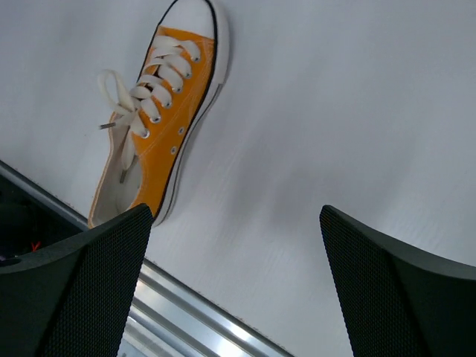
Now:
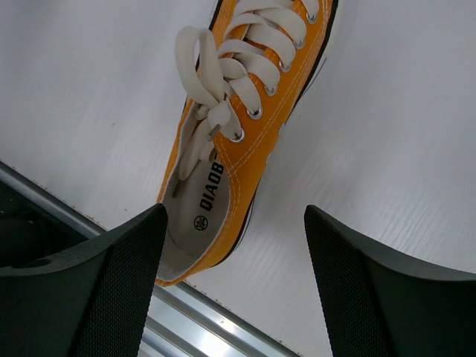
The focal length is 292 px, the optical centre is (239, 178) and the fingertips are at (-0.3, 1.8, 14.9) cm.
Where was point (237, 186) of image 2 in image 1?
[145, 166]
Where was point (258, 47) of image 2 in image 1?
[161, 79]
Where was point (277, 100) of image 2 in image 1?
[173, 111]
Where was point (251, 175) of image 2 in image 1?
[161, 161]
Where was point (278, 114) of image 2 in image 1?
[175, 120]
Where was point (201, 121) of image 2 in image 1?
[128, 127]
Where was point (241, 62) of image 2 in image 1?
[149, 88]
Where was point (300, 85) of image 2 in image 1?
[194, 101]
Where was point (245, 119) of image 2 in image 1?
[149, 123]
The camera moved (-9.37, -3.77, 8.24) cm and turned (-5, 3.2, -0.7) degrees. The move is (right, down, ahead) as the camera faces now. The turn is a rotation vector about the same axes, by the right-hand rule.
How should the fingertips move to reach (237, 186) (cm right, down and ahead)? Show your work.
Match in image 1: (145, 166)
Lens distortion: small
Without the rotation = (145, 166) rotated by (5, -3.2, 0.7) degrees = (126, 139)
Parallax in x = 126 - 237 = -111 px
Pixels from centre = 126 - 239 = -113 px
Depth = (focal length * move right - pixels from centre * move ahead) / parallax = (292 * (-9.37) - (-113) * 8.24) / (-111) = (-2736.04 - (-931.12)) / (-111) = -1804.92 / (-111) = 16.3 cm
Right of the camera = (x - centre x) * depth / focal length = (237 - 239) * 16.3 / 292 = -0.1 cm
Down from the camera = (y - centre y) * depth / focal length = (186 - 178) * 16.3 / 292 = 0.4 cm
From the fingertips = (right, down, depth) - fingertips = (-0.1, 0.4, 16.3) - (-0.3, 1.8, 14.9) = (0.2, -1.4, 1.4) cm
Between the fingers? no
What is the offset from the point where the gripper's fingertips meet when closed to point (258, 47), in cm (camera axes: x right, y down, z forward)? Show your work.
Match in image 1: (161, 79)
Lens distortion: small
Without the rotation = (161, 79) rotated by (5, -3.2, 0.7) degrees = (142, 47)
Parallax in x = 142 - 258 = -116 px
Pixels from centre = 142 - 239 = -97 px
Depth = (focal length * move right - pixels from centre * move ahead) / parallax = (292 * (-9.37) - (-97) * 8.24) / (-116) = (-2736.04 - (-799.28)) / (-116) = -1936.76 / (-116) = 16.7 cm
Right of the camera = (x - centre x) * depth / focal length = (258 - 239) * 16.7 / 292 = 1.1 cm
Down from the camera = (y - centre y) * depth / focal length = (47 - 178) * 16.7 / 292 = -7.5 cm
From the fingertips = (right, down, depth) - fingertips = (1.1, -7.5, 16.7) - (-0.3, 1.8, 14.9) = (1.4, -9.3, 1.8) cm
Between the fingers? no
